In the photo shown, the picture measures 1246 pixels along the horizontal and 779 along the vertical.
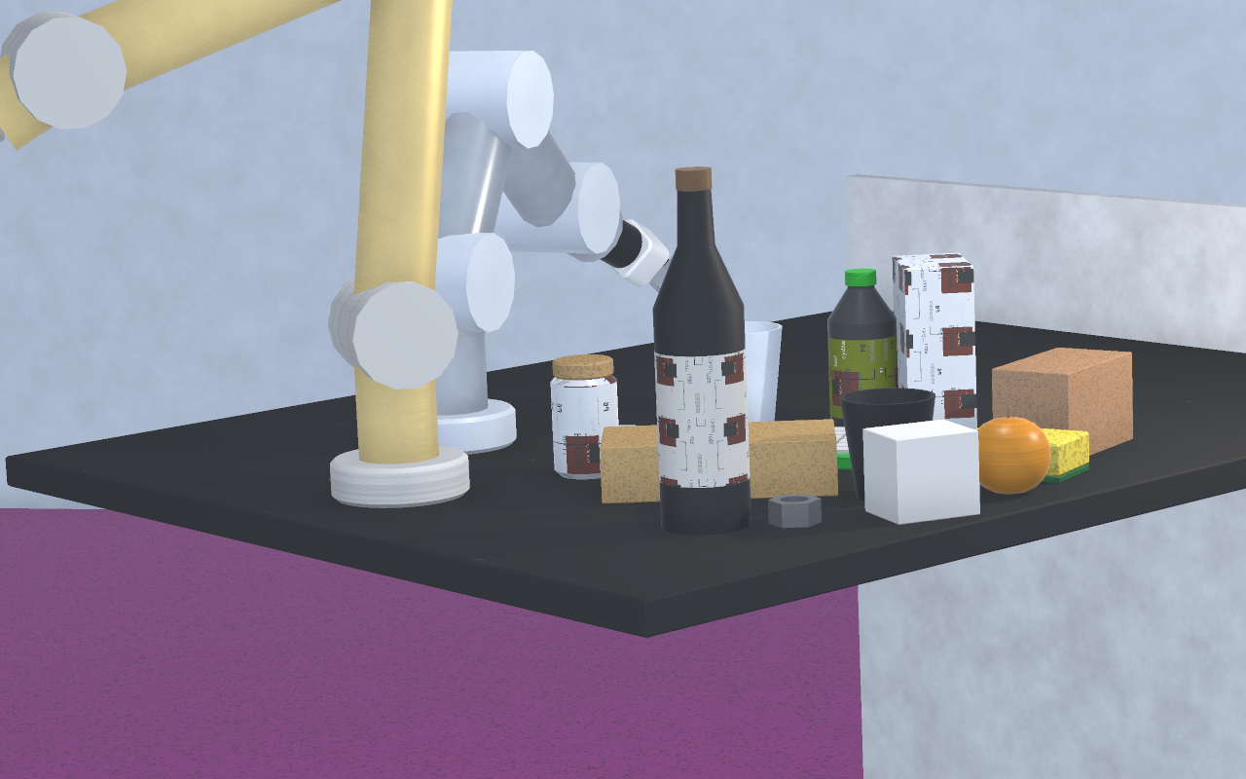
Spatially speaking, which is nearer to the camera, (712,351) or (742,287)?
(712,351)

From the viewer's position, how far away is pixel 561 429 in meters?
3.079

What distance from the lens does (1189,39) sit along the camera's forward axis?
17.998 ft

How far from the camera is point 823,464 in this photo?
9.711 ft

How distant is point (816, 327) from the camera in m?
3.908

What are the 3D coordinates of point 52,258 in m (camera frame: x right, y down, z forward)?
(-1.009, -0.231, 6.029)

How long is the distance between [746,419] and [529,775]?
1554mm

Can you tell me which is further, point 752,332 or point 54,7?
point 54,7

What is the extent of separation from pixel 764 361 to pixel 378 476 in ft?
1.456

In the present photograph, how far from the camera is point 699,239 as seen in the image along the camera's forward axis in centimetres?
281.0

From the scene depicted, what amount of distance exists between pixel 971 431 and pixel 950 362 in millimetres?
349

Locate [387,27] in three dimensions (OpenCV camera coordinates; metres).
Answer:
(-0.204, -0.313, 2.956)

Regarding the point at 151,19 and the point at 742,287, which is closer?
the point at 151,19

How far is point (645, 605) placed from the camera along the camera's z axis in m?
2.607

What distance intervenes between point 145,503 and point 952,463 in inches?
30.29

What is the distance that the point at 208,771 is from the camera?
4.383m

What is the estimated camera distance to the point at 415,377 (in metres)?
2.983
